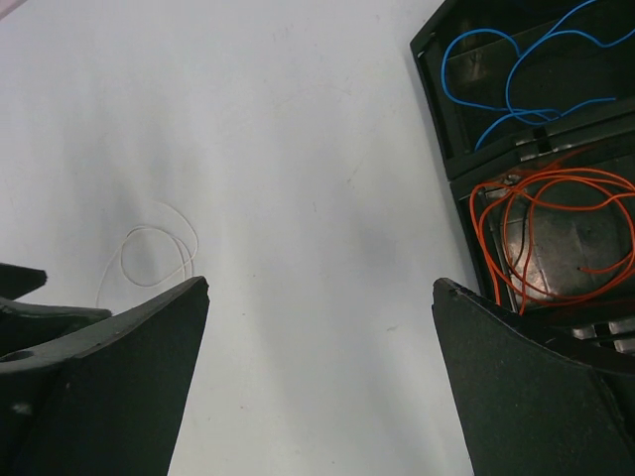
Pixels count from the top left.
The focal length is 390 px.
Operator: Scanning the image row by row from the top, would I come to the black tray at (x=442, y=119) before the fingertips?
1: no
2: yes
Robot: 2
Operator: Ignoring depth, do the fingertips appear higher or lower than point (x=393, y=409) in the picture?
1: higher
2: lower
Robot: 1
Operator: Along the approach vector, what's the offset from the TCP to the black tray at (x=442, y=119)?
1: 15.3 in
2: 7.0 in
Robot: 2
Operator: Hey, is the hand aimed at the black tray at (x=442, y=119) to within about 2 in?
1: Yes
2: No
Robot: 2
